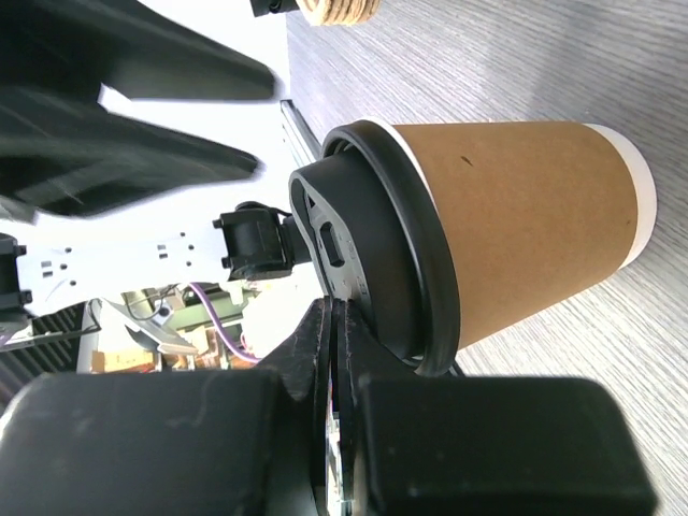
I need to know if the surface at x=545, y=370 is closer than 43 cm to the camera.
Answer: Yes
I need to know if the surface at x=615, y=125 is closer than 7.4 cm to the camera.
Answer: No
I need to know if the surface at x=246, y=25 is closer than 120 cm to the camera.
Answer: Yes
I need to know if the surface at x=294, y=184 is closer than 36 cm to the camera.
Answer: Yes
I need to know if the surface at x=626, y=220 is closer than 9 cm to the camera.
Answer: No
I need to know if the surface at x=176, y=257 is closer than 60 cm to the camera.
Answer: Yes
